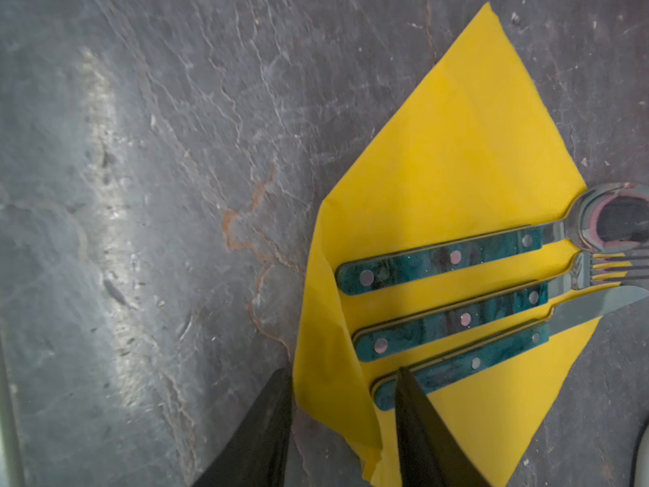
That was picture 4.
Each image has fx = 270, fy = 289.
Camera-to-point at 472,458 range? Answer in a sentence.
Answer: From where the picture was taken, the point at 472,458 is about 0.157 m away.
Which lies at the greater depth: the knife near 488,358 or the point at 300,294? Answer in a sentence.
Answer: Between the knife near 488,358 and the point at 300,294, the one lying at greater depth is the knife near 488,358.
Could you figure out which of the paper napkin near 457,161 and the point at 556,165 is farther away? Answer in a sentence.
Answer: Given the paper napkin near 457,161 and the point at 556,165, the farther one from the lens is the point at 556,165.
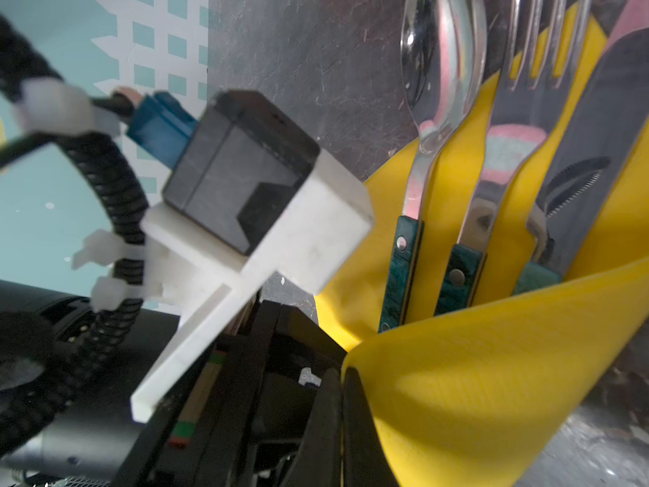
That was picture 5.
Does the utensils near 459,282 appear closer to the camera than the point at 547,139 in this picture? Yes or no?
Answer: No.
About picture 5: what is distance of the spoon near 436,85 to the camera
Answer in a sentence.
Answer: The scene depth at the spoon near 436,85 is 0.112 m.
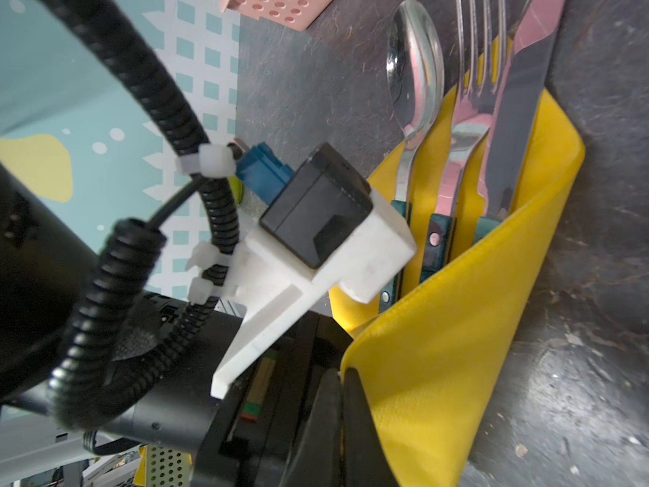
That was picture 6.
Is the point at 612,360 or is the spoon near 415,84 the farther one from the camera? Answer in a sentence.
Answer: Comparing the point at 612,360 with the spoon near 415,84, the object at greater depth is the spoon near 415,84.
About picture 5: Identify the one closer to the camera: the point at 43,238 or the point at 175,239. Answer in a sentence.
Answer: Comparing how far the point at 43,238 and the point at 175,239 are from the camera, the nearer is the point at 175,239.
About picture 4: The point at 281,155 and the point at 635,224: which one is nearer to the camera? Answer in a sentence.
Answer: Depth-wise, of the point at 281,155 and the point at 635,224, the nearer is the point at 281,155.
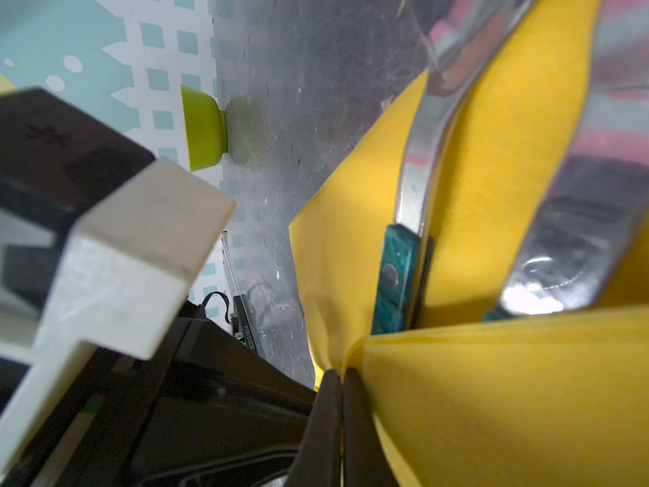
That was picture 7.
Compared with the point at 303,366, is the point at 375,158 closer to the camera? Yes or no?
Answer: Yes.
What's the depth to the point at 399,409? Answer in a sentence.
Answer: From where the picture was taken, the point at 399,409 is about 0.074 m away.
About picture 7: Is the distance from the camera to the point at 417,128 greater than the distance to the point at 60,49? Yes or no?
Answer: No.
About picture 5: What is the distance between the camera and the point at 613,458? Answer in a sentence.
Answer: Relative to the camera, the point at 613,458 sits at a depth of 0.083 m.
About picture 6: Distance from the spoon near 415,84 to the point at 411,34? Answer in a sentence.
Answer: The vector from the point at 411,34 to the spoon near 415,84 has a length of 0.022 m.
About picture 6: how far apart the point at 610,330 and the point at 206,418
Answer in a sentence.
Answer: The distance from the point at 610,330 to the point at 206,418 is 0.154 m.
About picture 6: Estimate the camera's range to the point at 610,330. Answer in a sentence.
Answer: The estimated depth of the point at 610,330 from the camera is 0.091 m.
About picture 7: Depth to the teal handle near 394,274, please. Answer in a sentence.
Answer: The camera's distance to the teal handle near 394,274 comes out to 0.072 m.
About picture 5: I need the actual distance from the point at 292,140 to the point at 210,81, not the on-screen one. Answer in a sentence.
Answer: The vector from the point at 292,140 to the point at 210,81 has a length of 0.483 m.
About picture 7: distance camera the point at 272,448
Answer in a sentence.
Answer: The point at 272,448 has a depth from the camera of 0.102 m.
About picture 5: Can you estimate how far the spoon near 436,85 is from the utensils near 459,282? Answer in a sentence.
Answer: From the utensils near 459,282 to the spoon near 436,85 it is 0.079 m.
